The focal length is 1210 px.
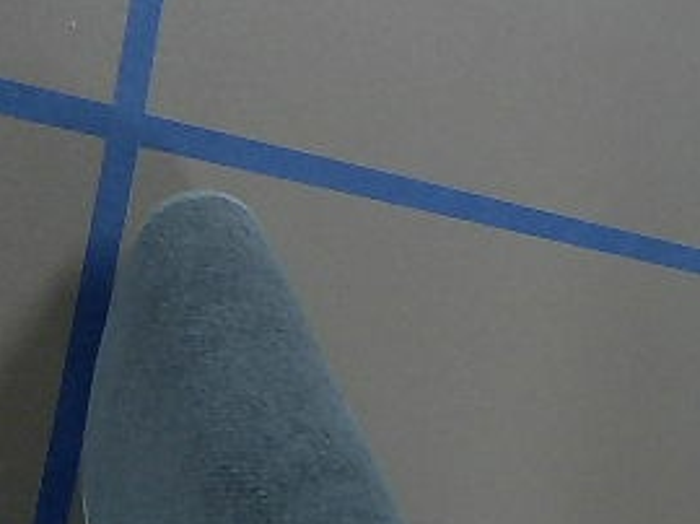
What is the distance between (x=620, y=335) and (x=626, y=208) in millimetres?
50

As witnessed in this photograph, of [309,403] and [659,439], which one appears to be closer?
[309,403]

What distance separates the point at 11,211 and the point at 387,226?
0.416ft

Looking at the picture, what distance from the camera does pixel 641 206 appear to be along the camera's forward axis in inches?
18.65

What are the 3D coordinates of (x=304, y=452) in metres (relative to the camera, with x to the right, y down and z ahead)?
(-0.009, 0.039, 0.249)

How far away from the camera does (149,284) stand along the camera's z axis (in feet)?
1.061

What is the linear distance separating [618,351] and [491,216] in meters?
0.083

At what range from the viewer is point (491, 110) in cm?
43.3

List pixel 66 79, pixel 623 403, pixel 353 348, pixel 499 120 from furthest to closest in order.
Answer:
pixel 623 403
pixel 499 120
pixel 353 348
pixel 66 79

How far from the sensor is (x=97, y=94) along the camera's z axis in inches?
14.11

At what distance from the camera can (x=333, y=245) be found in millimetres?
402

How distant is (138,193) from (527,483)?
0.611 feet

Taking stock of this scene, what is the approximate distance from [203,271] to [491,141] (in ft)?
0.497

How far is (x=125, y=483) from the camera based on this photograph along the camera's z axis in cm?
30.1

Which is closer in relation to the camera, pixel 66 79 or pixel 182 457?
pixel 182 457

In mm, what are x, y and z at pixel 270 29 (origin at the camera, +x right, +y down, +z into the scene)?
(-25, -74, 387)

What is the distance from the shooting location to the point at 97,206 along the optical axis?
0.360 m

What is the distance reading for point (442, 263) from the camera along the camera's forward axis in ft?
1.395

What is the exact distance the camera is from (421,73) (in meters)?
0.417

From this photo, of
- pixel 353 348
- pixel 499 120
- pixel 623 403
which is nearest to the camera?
pixel 353 348

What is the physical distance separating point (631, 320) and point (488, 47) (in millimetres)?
125

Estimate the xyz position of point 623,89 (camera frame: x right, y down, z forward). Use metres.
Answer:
(0.107, -0.068, 0.466)

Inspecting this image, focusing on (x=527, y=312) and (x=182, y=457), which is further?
(x=527, y=312)
